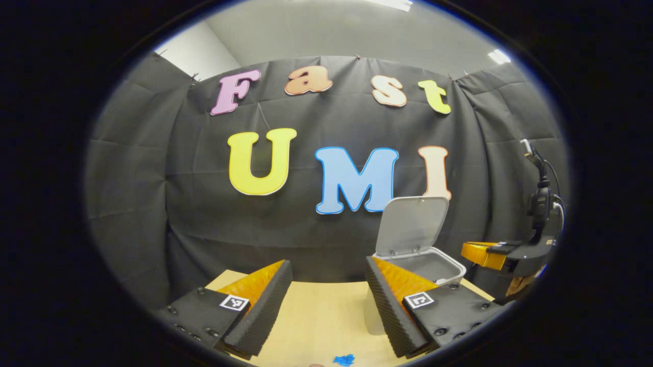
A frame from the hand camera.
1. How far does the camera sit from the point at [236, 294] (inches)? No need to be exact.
Roughly 3 inches
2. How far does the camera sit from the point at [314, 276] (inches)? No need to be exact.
Roughly 29 inches
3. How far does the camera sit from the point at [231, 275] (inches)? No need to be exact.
Roughly 26 inches
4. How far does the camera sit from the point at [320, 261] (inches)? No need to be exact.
Roughly 30 inches
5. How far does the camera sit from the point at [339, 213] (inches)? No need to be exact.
Roughly 30 inches
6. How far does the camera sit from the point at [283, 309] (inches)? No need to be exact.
Roughly 18 inches
